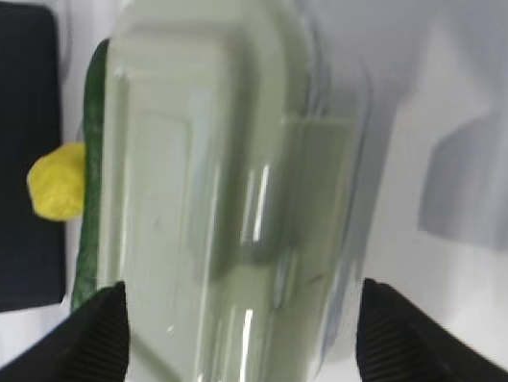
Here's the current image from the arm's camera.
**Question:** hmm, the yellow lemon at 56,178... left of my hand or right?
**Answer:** left

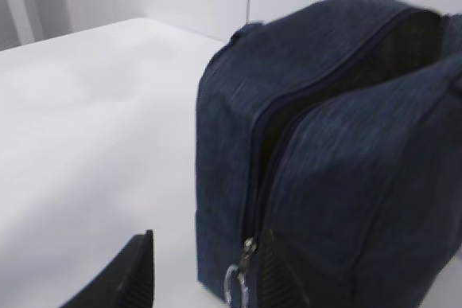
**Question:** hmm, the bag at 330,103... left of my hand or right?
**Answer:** right

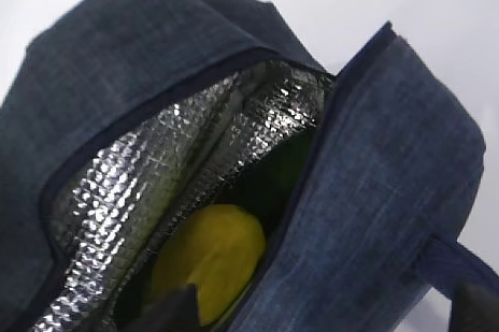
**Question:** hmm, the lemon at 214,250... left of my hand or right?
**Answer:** left

